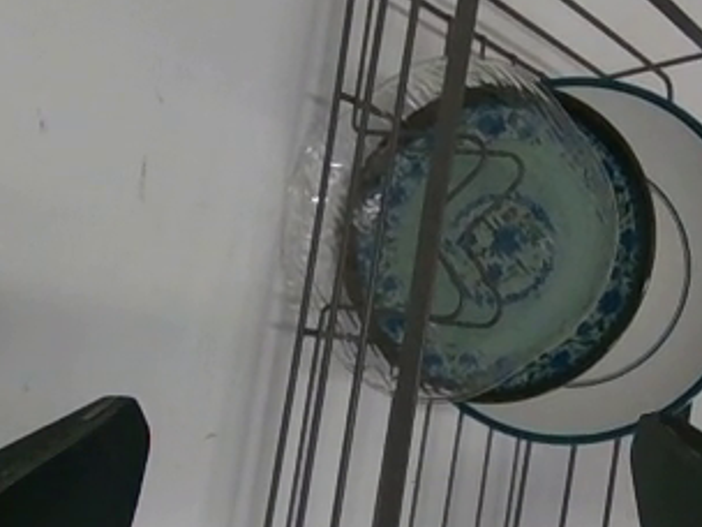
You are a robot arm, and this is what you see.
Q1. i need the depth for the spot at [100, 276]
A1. Looks like 14.3 inches.

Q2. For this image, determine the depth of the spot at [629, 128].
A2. Maybe 17.3 inches.

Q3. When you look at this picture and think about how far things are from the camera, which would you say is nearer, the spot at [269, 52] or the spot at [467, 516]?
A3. The spot at [269, 52] is nearer.

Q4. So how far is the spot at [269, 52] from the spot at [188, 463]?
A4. Looks like 7.3 inches.

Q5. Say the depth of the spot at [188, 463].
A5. I'd estimate 15.6 inches.

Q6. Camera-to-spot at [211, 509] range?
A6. Depth: 16.0 inches.

